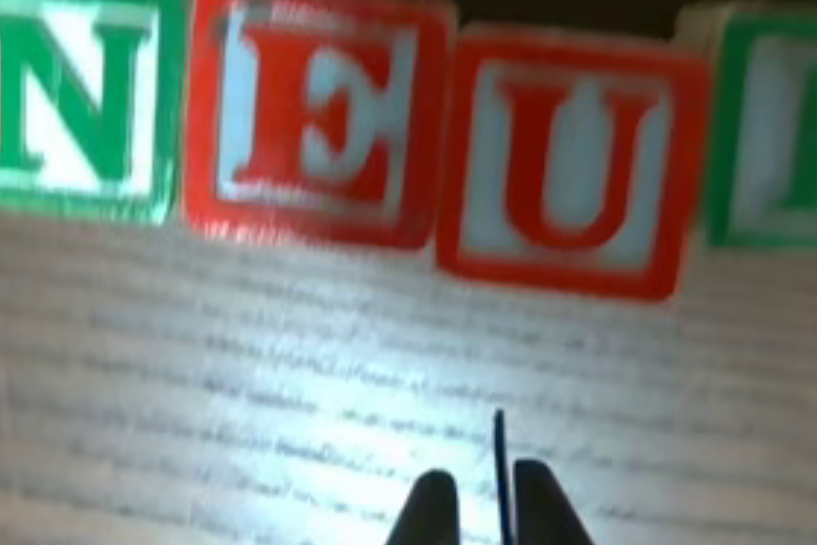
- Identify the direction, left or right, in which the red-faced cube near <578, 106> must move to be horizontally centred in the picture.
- Left
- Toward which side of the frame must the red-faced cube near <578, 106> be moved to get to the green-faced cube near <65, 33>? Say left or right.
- Left
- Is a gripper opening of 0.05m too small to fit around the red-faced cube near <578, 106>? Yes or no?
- No
